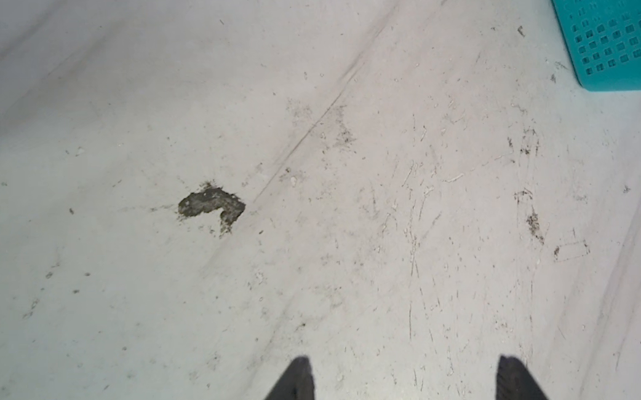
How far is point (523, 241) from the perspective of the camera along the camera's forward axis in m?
0.321

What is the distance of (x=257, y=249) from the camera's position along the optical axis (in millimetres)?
247

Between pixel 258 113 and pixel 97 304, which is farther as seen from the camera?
pixel 258 113

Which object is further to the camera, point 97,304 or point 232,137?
point 232,137

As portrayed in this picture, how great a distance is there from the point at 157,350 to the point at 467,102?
0.249 meters

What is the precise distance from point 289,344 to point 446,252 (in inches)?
4.74

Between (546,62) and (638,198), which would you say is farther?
(638,198)

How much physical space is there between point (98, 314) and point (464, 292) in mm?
215

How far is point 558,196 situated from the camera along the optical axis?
342 millimetres

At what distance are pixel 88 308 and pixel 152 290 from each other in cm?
2.5

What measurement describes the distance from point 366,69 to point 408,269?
132 millimetres

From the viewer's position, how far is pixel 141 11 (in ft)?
0.766

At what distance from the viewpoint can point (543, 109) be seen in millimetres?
344

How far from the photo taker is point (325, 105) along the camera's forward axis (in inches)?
10.51

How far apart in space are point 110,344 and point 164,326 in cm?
2.1

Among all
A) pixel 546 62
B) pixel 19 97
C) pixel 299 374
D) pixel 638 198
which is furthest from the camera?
pixel 638 198

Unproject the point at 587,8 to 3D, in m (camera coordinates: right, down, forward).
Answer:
(0.246, -0.166, 0.326)

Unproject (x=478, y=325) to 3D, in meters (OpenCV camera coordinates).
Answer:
(0.117, 0.087, 0.298)

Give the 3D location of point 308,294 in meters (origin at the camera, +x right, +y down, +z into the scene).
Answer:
(-0.004, 0.050, 0.255)

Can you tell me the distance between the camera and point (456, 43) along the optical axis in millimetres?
311

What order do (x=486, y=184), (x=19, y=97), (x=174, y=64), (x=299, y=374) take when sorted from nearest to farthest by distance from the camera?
(x=299, y=374) → (x=19, y=97) → (x=174, y=64) → (x=486, y=184)

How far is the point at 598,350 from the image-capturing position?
0.345m

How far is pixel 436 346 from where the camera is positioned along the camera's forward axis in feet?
0.931
